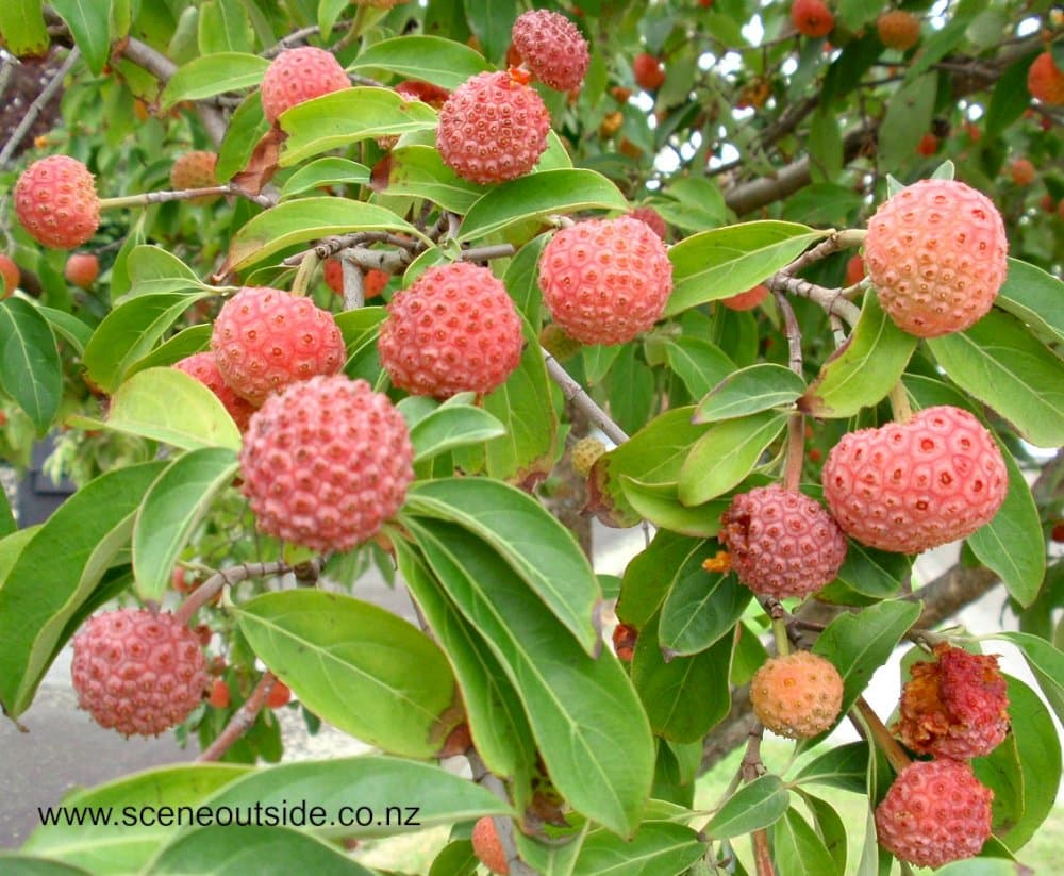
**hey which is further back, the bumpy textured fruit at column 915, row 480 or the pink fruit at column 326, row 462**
The bumpy textured fruit, it's more distant.

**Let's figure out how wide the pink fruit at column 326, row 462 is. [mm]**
Just about 32mm.

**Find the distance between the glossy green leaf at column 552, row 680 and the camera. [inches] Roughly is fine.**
Roughly 12in.

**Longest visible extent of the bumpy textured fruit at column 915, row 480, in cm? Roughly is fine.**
Somewhere around 4cm.

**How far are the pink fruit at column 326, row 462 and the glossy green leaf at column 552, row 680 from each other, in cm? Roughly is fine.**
About 6cm apart.

